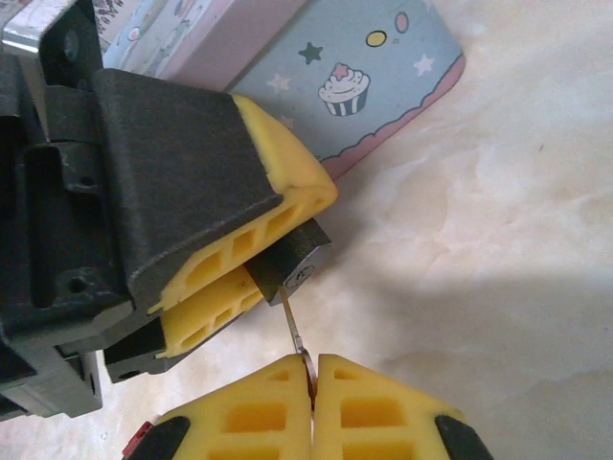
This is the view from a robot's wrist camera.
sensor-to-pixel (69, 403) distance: 10 cm
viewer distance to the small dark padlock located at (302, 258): 11 cm
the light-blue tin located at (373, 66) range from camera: 12 cm
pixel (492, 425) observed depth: 9 cm
